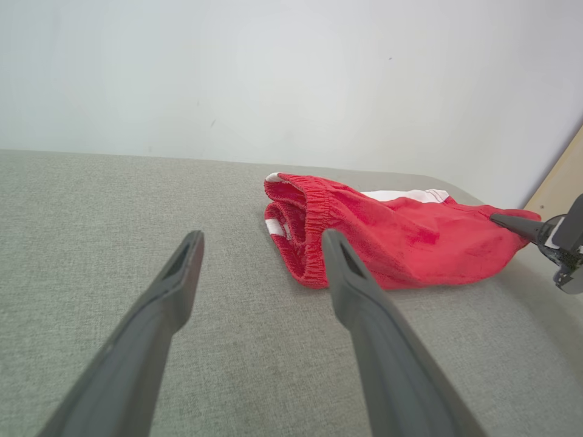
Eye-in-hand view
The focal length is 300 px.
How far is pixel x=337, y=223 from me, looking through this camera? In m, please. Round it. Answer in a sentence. The camera is separated from pixel x=337, y=223 by 0.21 meters.
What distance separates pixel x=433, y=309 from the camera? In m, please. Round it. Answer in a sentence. Pixel x=433, y=309 lies at roughly 0.26 meters from the camera.
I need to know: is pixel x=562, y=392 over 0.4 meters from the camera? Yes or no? No.
